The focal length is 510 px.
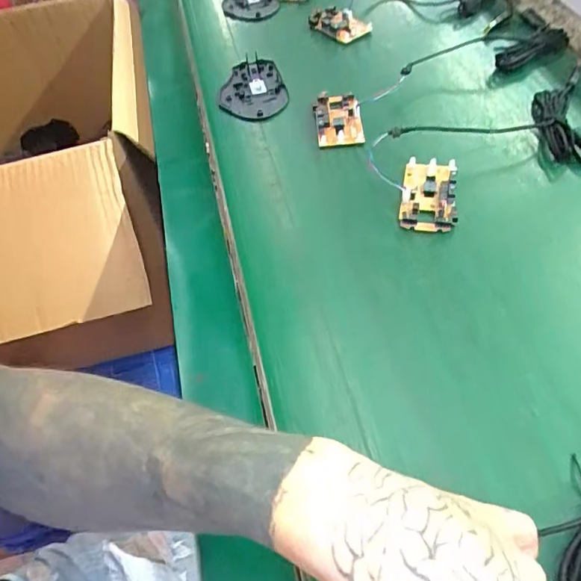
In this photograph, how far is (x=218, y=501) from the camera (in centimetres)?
21.6

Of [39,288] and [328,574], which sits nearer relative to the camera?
[328,574]

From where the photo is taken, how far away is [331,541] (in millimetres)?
192

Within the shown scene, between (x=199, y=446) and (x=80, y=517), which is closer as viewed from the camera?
(x=199, y=446)

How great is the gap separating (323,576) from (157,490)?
83mm

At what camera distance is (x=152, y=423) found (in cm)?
25.1

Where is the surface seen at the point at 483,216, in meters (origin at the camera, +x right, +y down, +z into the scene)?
(0.163, -0.063, 0.430)

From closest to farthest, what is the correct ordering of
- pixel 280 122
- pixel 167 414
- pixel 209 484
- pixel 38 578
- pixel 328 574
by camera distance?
pixel 328 574, pixel 209 484, pixel 167 414, pixel 38 578, pixel 280 122

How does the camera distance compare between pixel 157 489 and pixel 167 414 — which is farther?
pixel 167 414

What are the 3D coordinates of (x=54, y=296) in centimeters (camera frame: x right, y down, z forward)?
(-25.9, 0.6, 56.1)

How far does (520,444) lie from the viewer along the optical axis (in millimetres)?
315

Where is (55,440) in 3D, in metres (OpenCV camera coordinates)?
(-0.117, 0.074, 0.253)

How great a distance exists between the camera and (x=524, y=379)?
0.34m

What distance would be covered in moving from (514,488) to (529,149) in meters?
0.33

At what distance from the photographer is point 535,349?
35.2 cm

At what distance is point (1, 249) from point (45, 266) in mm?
49

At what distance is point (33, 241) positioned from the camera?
541 mm

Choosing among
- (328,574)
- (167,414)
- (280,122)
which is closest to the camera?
(328,574)

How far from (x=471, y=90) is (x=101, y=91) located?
2.077ft

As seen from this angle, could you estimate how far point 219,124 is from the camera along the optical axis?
0.55m

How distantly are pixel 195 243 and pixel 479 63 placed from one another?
0.39 meters

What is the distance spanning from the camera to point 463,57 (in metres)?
0.57

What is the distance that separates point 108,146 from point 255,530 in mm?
446
